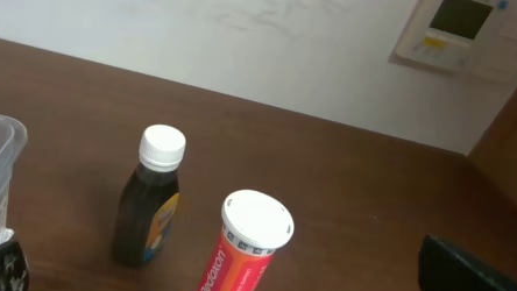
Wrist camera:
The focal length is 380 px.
The dark bottle width? Don't use digits.
Answer:
four centimetres
open gripper how much for the cap at pixel (x=162, y=141)? Don't use digits.
Answer:
three centimetres
